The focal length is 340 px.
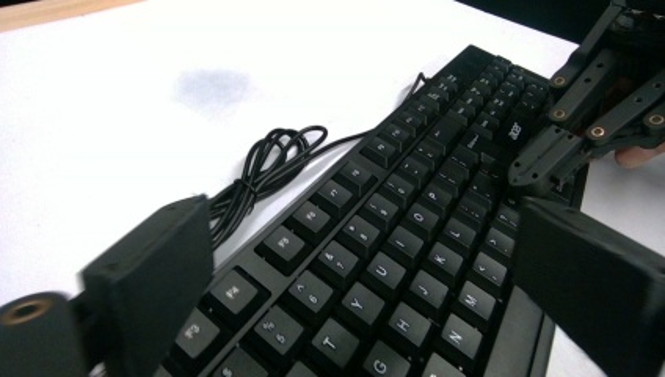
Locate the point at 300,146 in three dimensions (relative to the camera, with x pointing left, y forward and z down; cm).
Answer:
(2.0, 21.5, -2.6)

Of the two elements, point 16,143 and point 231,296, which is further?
point 16,143

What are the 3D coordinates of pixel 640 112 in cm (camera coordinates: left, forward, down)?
(-15.0, 16.5, -3.7)

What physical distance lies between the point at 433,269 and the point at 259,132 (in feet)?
0.456

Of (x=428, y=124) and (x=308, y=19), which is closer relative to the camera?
(x=428, y=124)

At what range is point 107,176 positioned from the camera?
0.602ft

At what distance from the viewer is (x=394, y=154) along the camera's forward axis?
0.199 metres

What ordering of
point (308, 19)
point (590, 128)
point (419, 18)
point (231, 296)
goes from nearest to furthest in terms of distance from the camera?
point (231, 296)
point (590, 128)
point (308, 19)
point (419, 18)

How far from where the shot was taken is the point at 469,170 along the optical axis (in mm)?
202

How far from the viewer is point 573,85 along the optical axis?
187 millimetres

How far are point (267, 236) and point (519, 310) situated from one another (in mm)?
115

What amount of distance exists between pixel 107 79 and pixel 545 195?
30.1 cm

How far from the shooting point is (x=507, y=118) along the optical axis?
0.254 meters

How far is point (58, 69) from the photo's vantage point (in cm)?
24.1

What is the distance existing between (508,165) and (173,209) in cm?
19.7

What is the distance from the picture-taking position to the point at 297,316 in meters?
0.132

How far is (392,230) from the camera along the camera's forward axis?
0.169 meters
